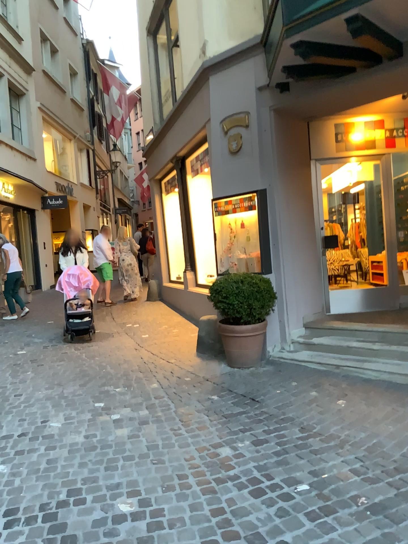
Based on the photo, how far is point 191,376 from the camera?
4.63 m

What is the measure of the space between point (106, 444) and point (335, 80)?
3.86 m

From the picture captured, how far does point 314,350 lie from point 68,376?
2.64 m

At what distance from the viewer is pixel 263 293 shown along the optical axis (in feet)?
15.5

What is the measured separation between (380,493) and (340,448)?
1.69 feet

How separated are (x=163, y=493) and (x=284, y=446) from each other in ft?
2.97

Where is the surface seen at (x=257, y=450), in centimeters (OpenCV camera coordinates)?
(35, 120, 294)

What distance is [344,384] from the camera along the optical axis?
13.6ft

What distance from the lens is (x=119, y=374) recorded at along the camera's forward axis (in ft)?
15.6

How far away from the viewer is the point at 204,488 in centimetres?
252

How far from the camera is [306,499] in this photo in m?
2.38

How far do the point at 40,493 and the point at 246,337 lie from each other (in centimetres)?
264

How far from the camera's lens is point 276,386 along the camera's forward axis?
4.17m

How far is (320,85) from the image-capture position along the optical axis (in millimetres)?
4516

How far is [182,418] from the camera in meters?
3.54

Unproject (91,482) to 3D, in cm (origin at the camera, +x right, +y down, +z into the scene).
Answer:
(-65, 126, 263)

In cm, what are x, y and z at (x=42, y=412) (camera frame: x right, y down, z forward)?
(-133, 121, 374)
